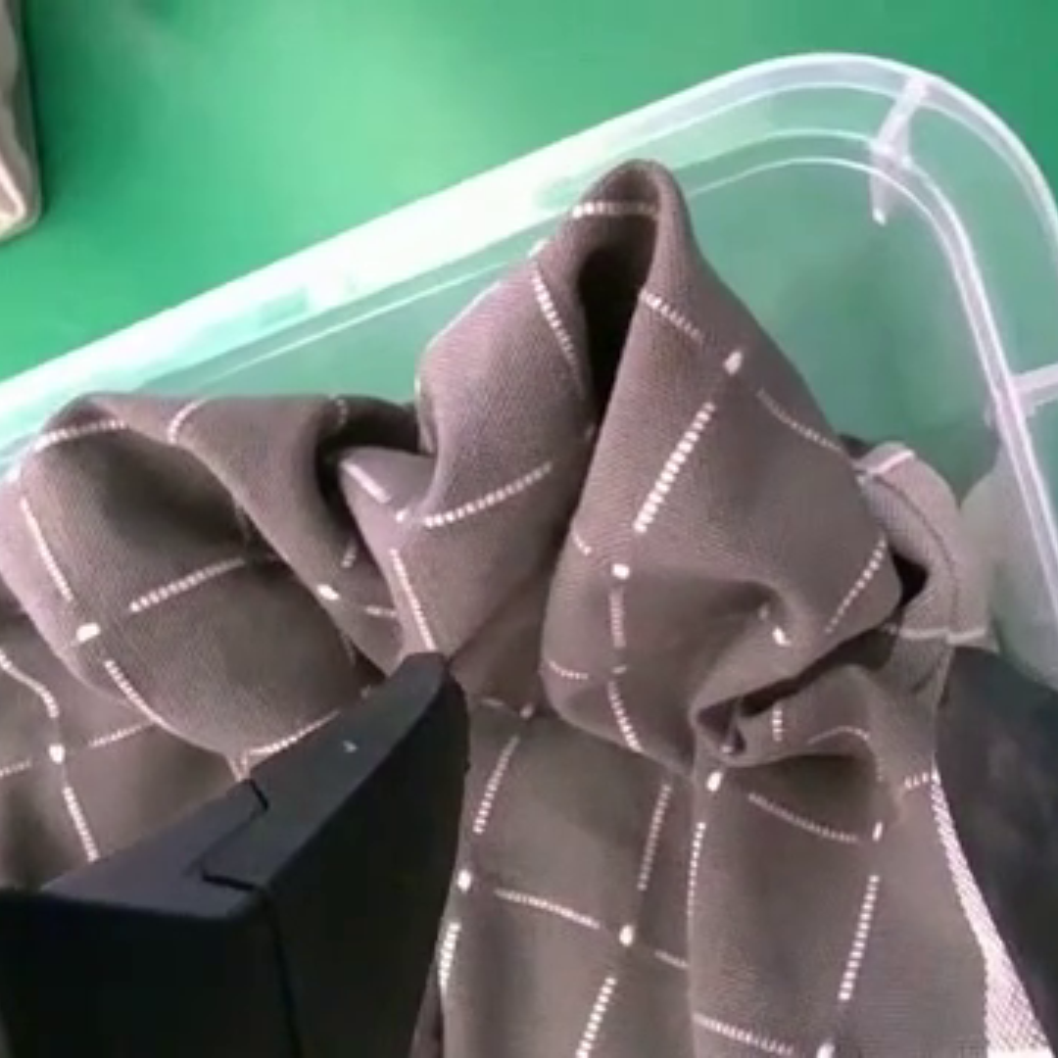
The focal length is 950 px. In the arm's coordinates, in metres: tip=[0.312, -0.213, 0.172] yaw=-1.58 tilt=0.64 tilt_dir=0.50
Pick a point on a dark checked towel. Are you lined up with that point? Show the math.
Dark checked towel: pixel (633, 559)
Going straight down, the gripper lands at: (771, 711)
Error right in the image ~ -0.012 m
Error up in the image ~ 0.020 m
Image right, in the arm's axes = (cos(yaw), sin(yaw)) = (cos(-1.58), sin(-1.58)) = (-0.009, -1.000)
Image up, in the arm's axes = (-sin(yaw), cos(yaw)) = (1.000, -0.009)
Move = error right * image right + error up * image up = -0.012 * (-0.009, -1.000) + 0.020 * (1.000, -0.009) = (0.020, 0.012) m
Target = tip + move = (0.312, -0.213) + (0.020, 0.012) = (0.332, -0.201) m
Length of the move = sqrt(0.020**2 + 0.012**2) = 0.023 m
Lined up (within 0.02 m)? 0.023 >= 0.02, so no
